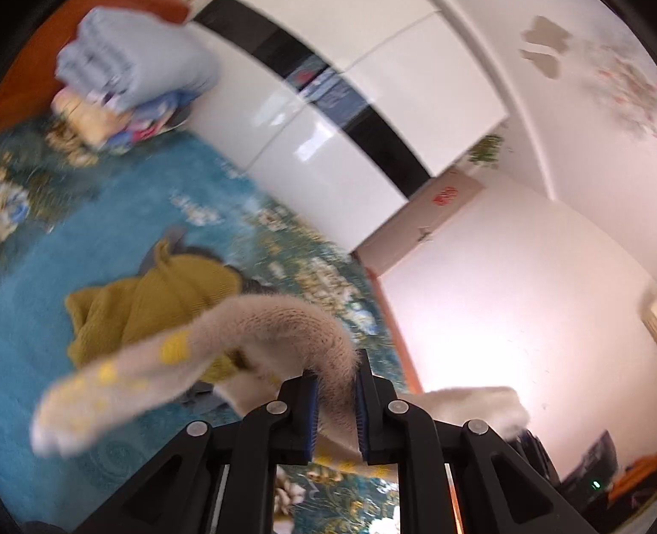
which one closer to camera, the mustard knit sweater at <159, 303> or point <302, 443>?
Point <302, 443>

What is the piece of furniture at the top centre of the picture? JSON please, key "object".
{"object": "wardrobe"}

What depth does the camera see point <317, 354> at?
9.9 centimeters

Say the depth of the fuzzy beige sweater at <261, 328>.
10.3 centimeters

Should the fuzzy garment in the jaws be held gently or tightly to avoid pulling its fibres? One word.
Gently

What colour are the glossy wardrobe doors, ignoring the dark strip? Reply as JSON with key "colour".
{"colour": "white"}

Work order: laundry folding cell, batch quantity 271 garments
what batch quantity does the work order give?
271 garments

